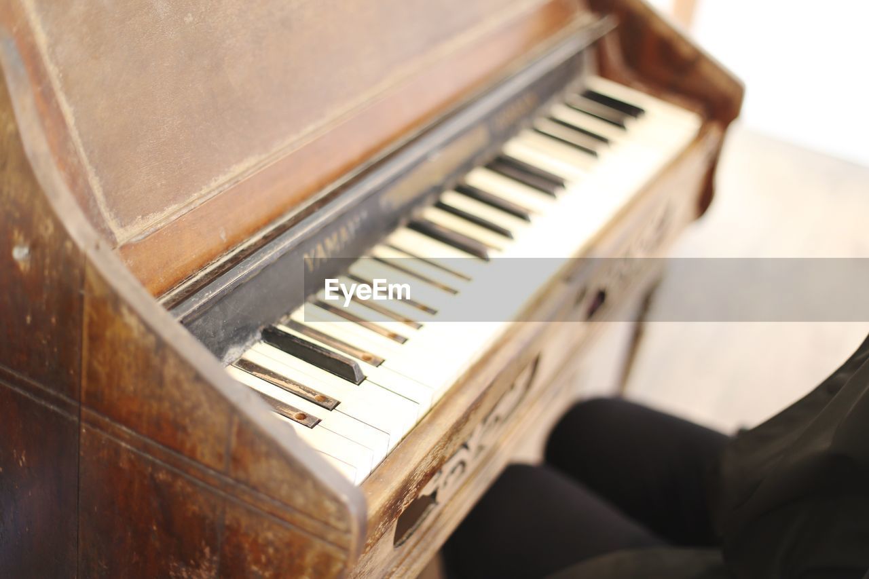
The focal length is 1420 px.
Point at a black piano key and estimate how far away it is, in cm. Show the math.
Position in the image: (287, 384)
Endpoints: (235, 362), (335, 406)
Size in the image = √((335 - 235)² + (406 - 362)²) = 109 px
Physical size ≈ 8.1 cm
Depth = focal length · physical size / size in the image = 1420 · 8.1 / 109 = 105.5 cm
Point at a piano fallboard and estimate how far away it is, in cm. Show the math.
Position in the image: (371, 205)
Endpoints: (190, 330), (611, 28)
Size in the image = √((611 - 190)² + (330 - 28)²) = 518 px
Physical size ≈ 43.3 cm
Depth = focal length · physical size / size in the image = 1420 · 43.3 / 518 = 118.7 cm
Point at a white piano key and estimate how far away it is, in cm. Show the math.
Position in the image: (345, 392)
Endpoints: (251, 349), (413, 423)
Size in the image = √((413 - 251)² + (423 - 349)²) = 178 px
Physical size ≈ 13.2 cm
Depth = focal length · physical size / size in the image = 1420 · 13.2 / 178 = 105.3 cm
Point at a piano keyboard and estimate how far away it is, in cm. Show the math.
Position in the image: (474, 227)
Endpoints: (287, 421), (662, 102)
Size in the image = √((662 - 287)² + (421 - 102)²) = 492 px
Physical size ≈ 42.0 cm
Depth = focal length · physical size / size in the image = 1420 · 42.0 / 492 = 121.2 cm
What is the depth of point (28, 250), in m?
0.911
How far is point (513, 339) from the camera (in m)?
1.165
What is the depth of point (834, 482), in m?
0.982
